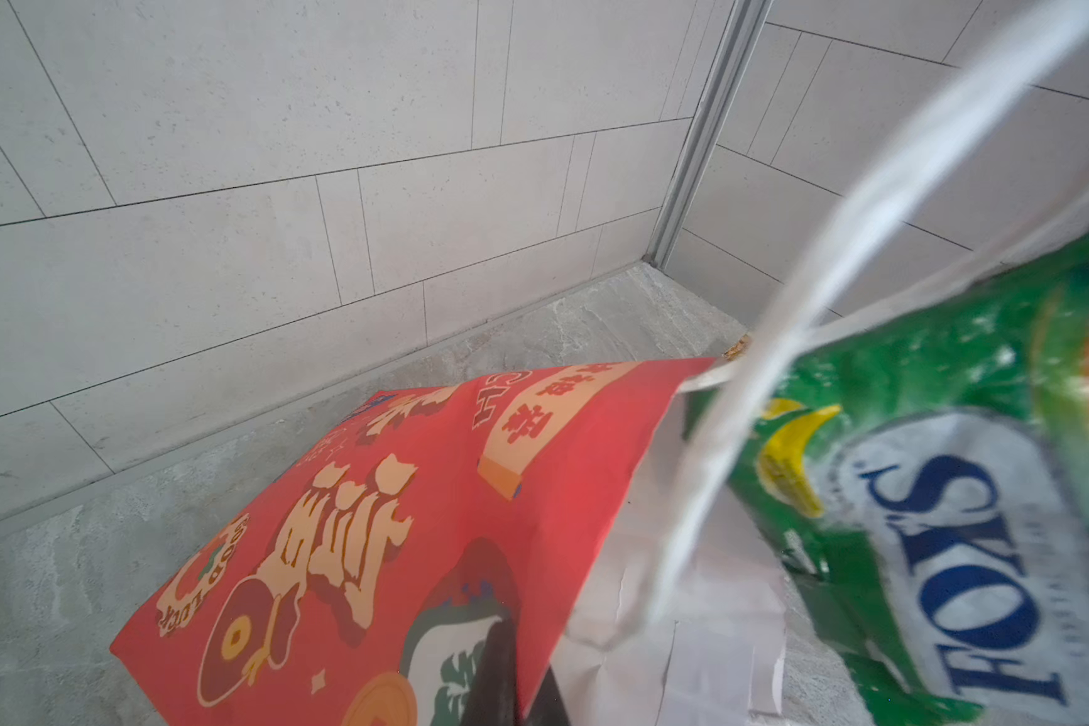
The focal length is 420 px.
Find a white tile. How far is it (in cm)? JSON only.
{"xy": [85, 297], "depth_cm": 31.2}
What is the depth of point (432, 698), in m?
0.094
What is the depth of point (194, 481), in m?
0.363
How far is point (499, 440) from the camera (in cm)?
12.3
